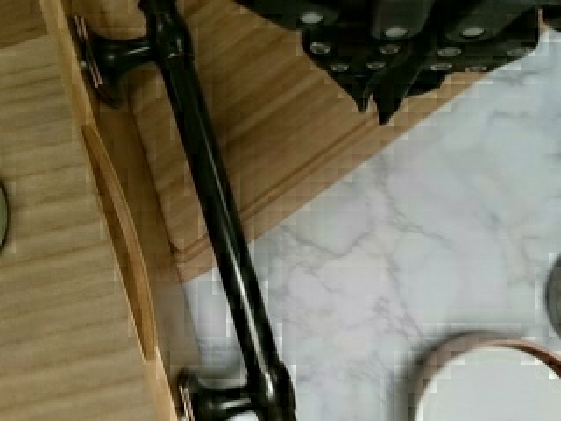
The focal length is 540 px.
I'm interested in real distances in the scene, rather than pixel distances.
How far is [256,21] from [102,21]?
0.372ft

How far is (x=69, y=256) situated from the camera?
39.0cm

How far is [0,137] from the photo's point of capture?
39.2 centimetres

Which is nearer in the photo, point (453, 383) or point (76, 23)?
point (76, 23)

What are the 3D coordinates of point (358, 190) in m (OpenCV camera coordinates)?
(0.060, -0.016, 0.420)

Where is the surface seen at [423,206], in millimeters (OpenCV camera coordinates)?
(110, -3, 419)

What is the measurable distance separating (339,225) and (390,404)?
141 mm

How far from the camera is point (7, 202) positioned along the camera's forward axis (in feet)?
1.282

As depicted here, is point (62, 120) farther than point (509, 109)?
No

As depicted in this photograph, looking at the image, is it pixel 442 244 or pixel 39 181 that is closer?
pixel 39 181

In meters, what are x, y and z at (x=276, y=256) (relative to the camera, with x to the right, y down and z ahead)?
(-0.003, 0.036, 0.420)

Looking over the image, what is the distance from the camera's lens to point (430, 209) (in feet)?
1.375

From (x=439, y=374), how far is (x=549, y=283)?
0.386 feet

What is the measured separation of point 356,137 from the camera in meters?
0.413

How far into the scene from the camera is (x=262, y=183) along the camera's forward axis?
0.407 metres

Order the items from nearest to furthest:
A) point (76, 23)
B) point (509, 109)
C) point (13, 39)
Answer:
point (76, 23)
point (13, 39)
point (509, 109)

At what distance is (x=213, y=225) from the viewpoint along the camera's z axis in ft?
1.091

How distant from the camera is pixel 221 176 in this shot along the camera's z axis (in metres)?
0.335

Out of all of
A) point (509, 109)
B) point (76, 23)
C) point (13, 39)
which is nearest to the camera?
point (76, 23)

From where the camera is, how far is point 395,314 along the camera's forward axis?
1.369 ft

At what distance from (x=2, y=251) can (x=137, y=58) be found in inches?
6.94

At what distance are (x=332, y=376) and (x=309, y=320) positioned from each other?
0.150 feet

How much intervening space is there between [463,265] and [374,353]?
0.314 feet
